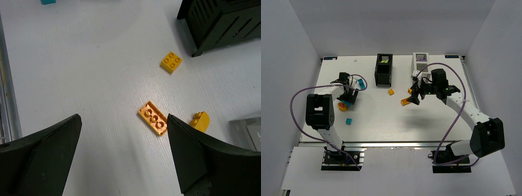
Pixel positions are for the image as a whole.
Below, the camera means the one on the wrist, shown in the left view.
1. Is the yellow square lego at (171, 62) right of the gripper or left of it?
right
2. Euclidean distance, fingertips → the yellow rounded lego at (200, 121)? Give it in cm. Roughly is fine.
19
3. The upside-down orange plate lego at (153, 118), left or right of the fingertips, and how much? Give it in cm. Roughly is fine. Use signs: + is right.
5
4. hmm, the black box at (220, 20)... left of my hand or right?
right
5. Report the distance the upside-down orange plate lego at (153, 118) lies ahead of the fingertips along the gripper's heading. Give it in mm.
90
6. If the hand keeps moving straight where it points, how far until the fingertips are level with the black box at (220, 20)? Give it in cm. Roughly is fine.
16
